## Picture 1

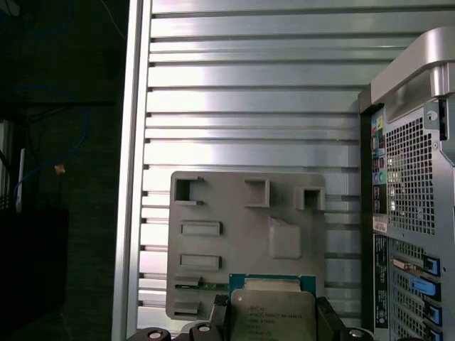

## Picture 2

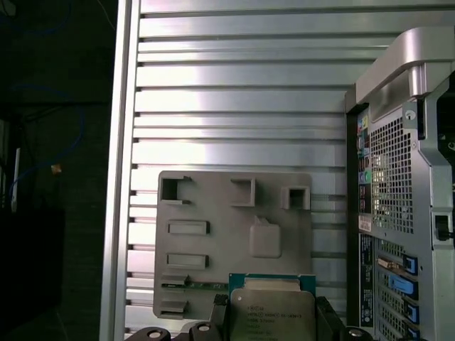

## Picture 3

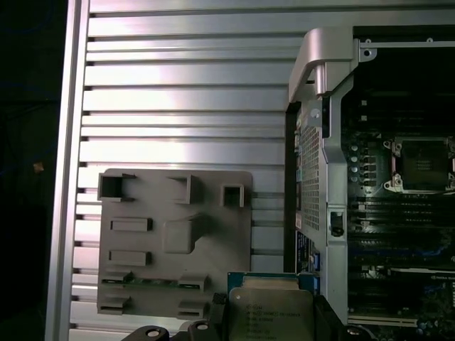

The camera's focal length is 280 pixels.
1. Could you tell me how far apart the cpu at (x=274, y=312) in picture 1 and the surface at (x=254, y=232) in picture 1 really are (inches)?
9.9
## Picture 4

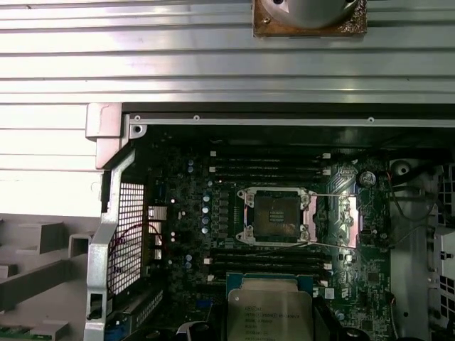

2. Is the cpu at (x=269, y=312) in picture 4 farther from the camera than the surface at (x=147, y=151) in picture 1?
no
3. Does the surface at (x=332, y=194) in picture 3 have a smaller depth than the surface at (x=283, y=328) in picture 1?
no
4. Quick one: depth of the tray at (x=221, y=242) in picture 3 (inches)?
15.4
